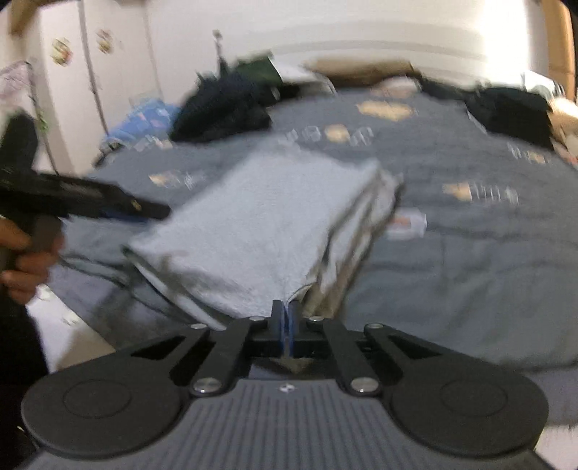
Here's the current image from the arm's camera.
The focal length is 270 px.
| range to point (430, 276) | 22.1cm. |
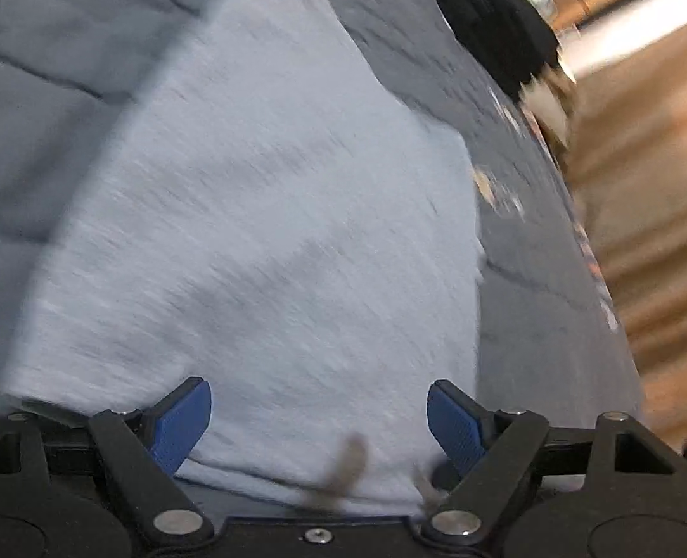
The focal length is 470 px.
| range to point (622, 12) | 156.5cm. |
